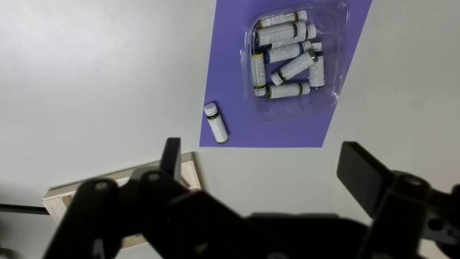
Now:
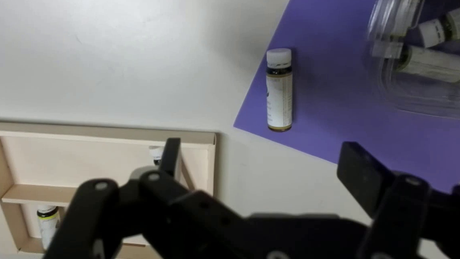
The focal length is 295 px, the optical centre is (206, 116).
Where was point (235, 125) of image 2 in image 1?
[200, 145]
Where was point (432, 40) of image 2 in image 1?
[277, 82]
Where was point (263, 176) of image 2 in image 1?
[224, 166]
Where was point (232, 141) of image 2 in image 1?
[201, 154]
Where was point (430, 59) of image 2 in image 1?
[280, 91]
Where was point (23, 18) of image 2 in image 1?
[69, 129]
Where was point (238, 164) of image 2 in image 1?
[208, 164]
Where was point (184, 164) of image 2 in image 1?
[179, 174]
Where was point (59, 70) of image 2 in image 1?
[96, 148]
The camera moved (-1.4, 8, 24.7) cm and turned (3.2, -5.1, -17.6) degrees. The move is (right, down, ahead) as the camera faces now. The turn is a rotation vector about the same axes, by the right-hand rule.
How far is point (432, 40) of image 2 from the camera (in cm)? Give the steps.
Same point in image 1: (277, 82)
Lens distortion: small
With the camera's turn undone = (277, 82) rotated by (-3.2, 5.1, 17.6) degrees = (310, 125)
Parallax in x = 310 − 432 = -122 px
Pixels from centre = 310 − 206 = 104 px
Depth = (focal length × move right − pixels from centre × move ahead) / parallax = (295 × (-1.4) − 104 × 24.7) / (-122) = (-413 − 2568.8) / (-122) = -2981.8 / (-122) = 24.4 cm
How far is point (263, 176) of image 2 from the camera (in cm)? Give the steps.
Same point in image 1: (224, 166)
Lens distortion: small
With the camera's turn undone = (224, 166) rotated by (-3.2, 5.1, 17.6) degrees = (232, 191)
Parallax in x = 232 − 263 = -31 px
Pixels from centre = 232 − 206 = 26 px
Depth = (focal length × move right − pixels from centre × move ahead) / parallax = (295 × (-1.4) − 26 × 24.7) / (-31) = (-413 − 642.2) / (-31) = -1055.2 / (-31) = 34.0 cm
